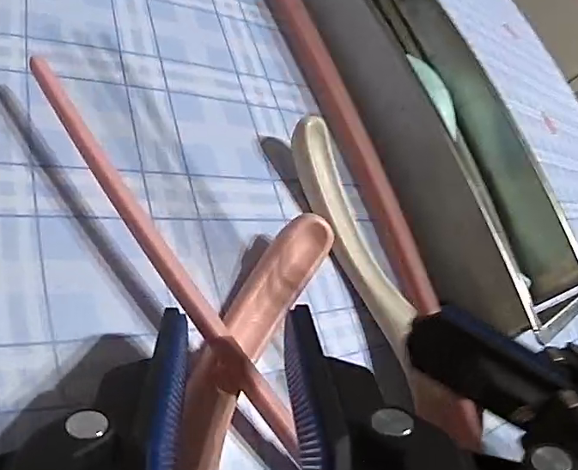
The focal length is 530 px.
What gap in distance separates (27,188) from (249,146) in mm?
85

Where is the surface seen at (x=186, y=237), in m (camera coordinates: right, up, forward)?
(-0.030, -0.001, 0.157)

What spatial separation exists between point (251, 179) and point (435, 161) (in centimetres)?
7.9

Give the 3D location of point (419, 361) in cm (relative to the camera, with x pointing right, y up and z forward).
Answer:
(3.8, -3.6, 14.6)

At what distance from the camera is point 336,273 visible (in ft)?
0.621

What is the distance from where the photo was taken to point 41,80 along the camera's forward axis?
139mm

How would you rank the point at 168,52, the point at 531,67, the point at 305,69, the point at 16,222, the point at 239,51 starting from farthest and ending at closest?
1. the point at 531,67
2. the point at 305,69
3. the point at 239,51
4. the point at 168,52
5. the point at 16,222

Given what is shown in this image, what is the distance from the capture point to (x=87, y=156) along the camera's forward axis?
138mm

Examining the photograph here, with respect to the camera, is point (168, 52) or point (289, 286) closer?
point (289, 286)

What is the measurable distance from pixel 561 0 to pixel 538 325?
194.4cm

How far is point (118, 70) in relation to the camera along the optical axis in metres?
0.169

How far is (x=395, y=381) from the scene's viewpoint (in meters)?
0.185

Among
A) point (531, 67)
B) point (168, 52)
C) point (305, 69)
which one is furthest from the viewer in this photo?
point (531, 67)

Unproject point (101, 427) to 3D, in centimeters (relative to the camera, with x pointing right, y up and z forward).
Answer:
(-2.9, -3.2, 7.8)

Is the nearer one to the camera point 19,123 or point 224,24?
point 19,123

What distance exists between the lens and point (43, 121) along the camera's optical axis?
142mm

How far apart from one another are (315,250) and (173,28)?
10.5 centimetres

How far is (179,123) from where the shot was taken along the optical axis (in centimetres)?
17.6

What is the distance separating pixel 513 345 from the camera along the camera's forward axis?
0.142m

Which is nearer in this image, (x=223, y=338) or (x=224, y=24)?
(x=223, y=338)

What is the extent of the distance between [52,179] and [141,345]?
5.2 centimetres

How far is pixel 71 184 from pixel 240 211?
0.057 meters

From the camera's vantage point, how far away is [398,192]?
23.0 cm
